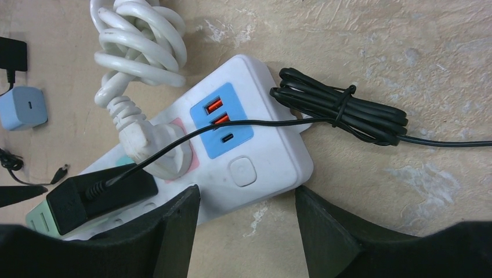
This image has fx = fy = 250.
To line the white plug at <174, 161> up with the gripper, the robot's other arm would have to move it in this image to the right.
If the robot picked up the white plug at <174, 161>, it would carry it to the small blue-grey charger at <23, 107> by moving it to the left in the frame.
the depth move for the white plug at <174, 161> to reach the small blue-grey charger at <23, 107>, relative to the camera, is farther
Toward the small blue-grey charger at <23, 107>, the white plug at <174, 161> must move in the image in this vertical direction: up.
